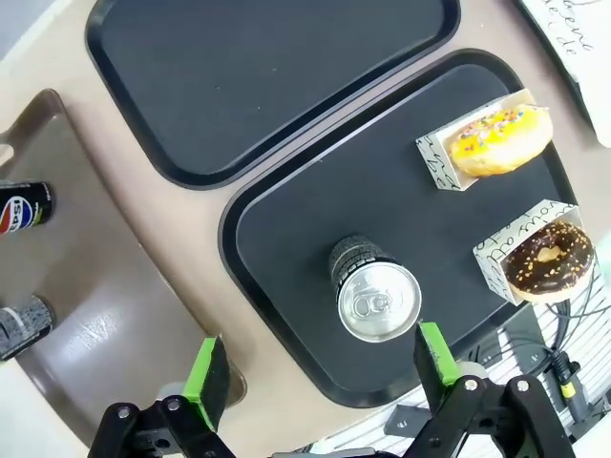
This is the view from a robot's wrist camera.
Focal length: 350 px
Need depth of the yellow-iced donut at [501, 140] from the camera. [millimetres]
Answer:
214
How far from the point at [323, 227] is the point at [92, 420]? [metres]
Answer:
0.406
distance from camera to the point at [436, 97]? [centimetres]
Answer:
29.1
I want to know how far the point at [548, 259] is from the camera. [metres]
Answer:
0.254
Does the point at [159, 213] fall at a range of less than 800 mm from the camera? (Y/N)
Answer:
Y
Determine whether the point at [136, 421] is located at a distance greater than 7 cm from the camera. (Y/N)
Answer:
Y
